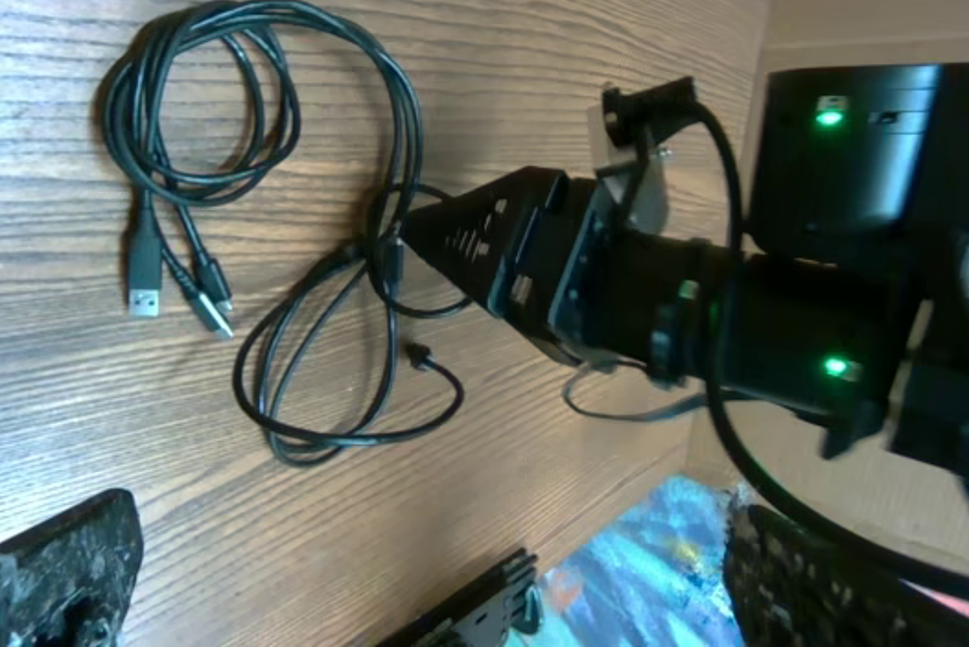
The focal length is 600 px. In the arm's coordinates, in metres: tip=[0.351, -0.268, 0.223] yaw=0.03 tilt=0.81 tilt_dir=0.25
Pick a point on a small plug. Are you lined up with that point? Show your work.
Small plug: pixel (209, 271)
Spot straight below the gripper: (42, 280)
Gap right in the image ≈ 0.068 m
Gap up in the image ≈ -0.006 m
Image right, in the arm's axes = (cos(yaw), sin(yaw)) = (cos(0.03), sin(0.03)) = (1.000, 0.030)
Image up, in the arm's axes = (-sin(yaw), cos(yaw)) = (-0.030, 1.000)
Move = gap right × image right + gap up × image up = 0.068 × (1.000, 0.030) + (-0.006) × (-0.030, 1.000) = (0.068, -0.004) m
Goal = tip + move = (0.351, -0.268) + (0.068, -0.004) = (0.419, -0.272) m
Length of the move = √(0.068² + (-0.004)²) = 0.068 m
Lined up (within 0.02 m)? 0.068 ≥ 0.02, so no
